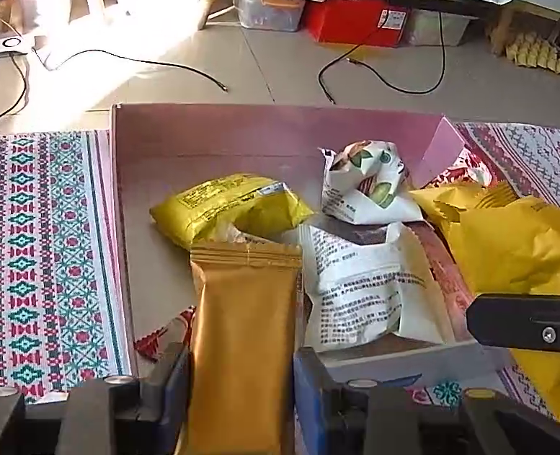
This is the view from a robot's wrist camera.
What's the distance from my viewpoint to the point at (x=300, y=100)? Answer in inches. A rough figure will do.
42in
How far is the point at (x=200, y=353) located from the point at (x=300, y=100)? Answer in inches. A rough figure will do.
38in
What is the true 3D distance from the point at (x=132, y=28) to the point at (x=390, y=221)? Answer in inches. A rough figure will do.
39in
